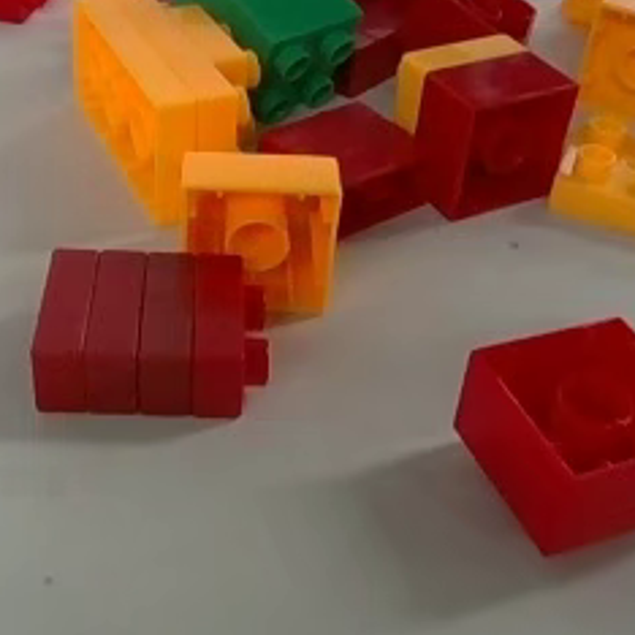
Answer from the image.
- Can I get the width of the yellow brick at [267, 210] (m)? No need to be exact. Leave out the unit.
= 0.03
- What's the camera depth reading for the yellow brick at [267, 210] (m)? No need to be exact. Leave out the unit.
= 0.21
